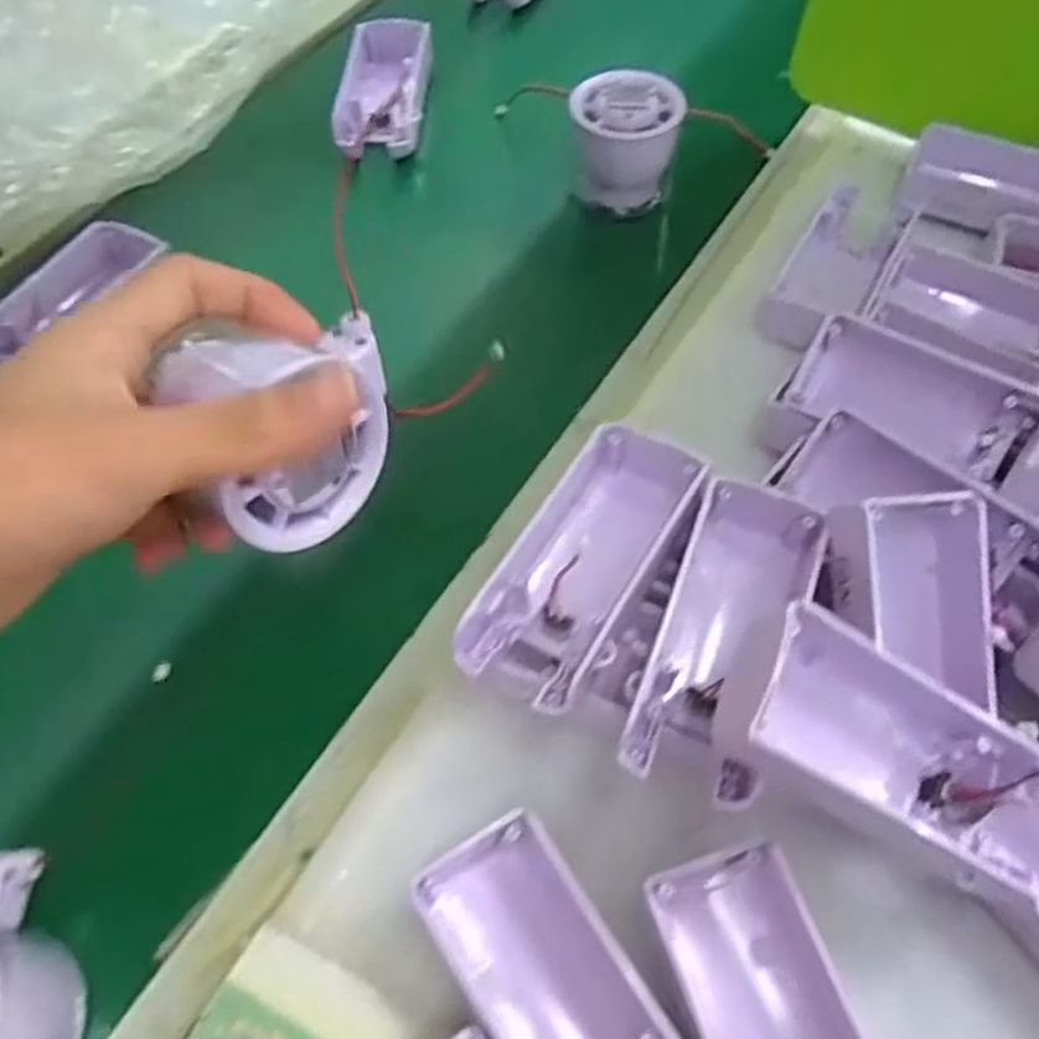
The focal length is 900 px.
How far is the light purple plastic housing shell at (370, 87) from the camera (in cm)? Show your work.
Endpoints: (382, 18), (361, 156)
True span ≈ 8.5 cm
Span in pixels = √((382 − 361)² + (156 − 18)²) = 140 px
Distance from the camera = focal length × true span / span in pixels = 900 × 8.5 / 140 = 54.6 cm
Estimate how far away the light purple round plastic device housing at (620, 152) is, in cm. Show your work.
Endpoints: (627, 69), (627, 216)
True span ≈ 8.2 cm
Span in pixels = 216 − 69 = 147 px
Distance from the camera = focal length × true span / span in pixels = 900 × 8.2 / 147 = 50.2 cm
